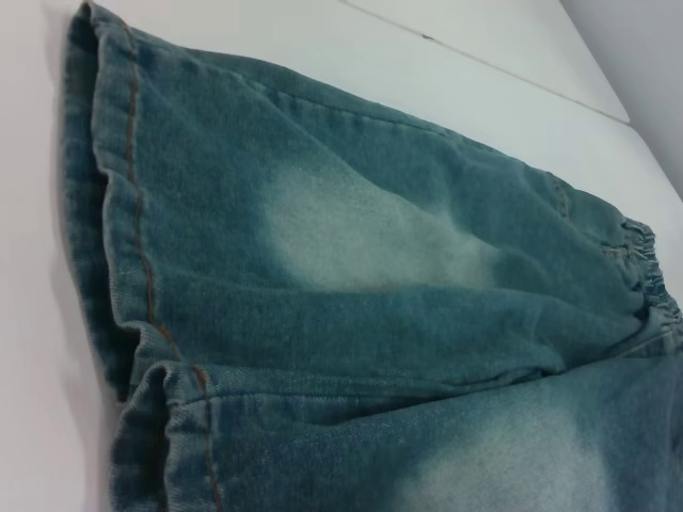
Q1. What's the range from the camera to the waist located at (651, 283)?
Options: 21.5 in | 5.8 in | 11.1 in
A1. 21.5 in

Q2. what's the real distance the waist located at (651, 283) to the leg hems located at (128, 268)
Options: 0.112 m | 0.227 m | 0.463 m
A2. 0.463 m

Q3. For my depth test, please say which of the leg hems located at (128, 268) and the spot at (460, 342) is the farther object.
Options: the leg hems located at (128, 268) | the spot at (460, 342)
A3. the spot at (460, 342)

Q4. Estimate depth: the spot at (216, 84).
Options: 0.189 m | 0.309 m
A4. 0.309 m

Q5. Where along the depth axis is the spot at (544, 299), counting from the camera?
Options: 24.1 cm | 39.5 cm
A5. 39.5 cm

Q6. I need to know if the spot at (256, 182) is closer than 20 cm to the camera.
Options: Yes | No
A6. No

